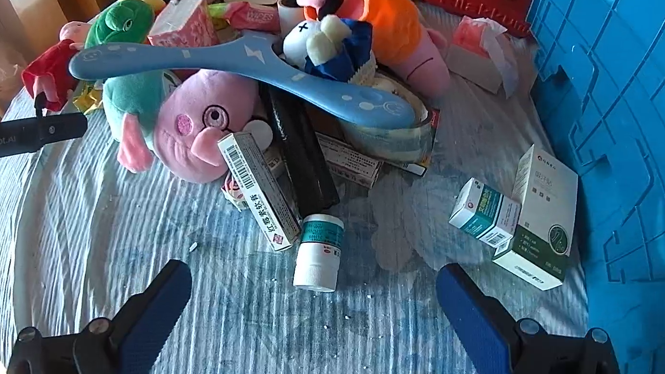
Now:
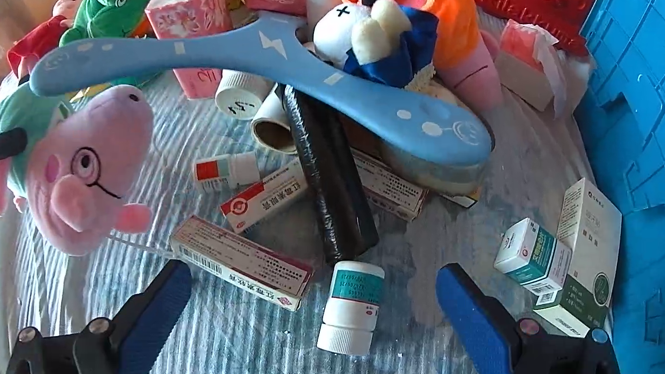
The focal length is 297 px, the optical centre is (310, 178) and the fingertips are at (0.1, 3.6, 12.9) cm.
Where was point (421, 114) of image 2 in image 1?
[360, 97]
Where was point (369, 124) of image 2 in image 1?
[321, 105]
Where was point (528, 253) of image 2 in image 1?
[474, 205]
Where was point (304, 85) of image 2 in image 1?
[276, 82]
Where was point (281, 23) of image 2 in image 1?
[260, 39]
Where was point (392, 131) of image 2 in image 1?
[338, 110]
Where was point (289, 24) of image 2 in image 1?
[267, 40]
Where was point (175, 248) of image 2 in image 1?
[183, 222]
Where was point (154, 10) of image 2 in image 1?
[154, 37]
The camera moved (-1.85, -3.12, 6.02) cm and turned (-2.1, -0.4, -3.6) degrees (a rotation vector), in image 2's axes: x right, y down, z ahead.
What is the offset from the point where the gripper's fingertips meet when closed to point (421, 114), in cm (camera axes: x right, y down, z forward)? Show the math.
Same point in image 1: (360, 97)
Lens distortion: too large to triangulate
Estimated depth ≈ 14.5 cm
Right of the camera ≈ 5.8 cm
Down from the camera ≈ -3.4 cm
From the fingertips = (right, down, depth) − fingertips = (5.8, -3.4, 14.5) − (0.1, 3.6, 12.9) = (5.7, -7.0, 1.6) cm
Between the fingers? no
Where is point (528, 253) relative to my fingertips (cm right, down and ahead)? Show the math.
Same point in image 1: (474, 205)
Lens distortion: too large to triangulate
Estimated depth ≈ 17.2 cm
Right of the camera ≈ 16.3 cm
Down from the camera ≈ 5.6 cm
From the fingertips = (right, down, depth) − fingertips = (16.3, 5.6, 17.2) − (0.1, 3.6, 12.9) = (16.2, 2.0, 4.3) cm
Between the fingers? no
